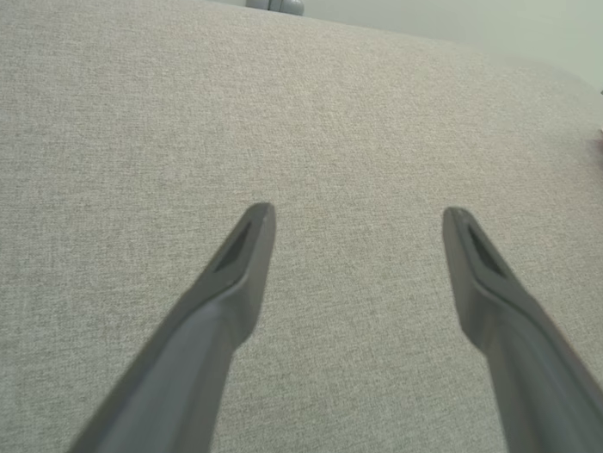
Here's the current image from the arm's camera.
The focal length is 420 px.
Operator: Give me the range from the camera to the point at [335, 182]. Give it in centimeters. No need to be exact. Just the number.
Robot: 28
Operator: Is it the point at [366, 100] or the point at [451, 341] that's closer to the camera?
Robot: point at [451, 341]
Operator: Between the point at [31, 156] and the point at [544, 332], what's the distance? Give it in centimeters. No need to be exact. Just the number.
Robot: 26
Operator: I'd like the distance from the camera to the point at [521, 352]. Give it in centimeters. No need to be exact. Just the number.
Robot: 7
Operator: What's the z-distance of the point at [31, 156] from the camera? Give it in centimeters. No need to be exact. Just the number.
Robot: 24
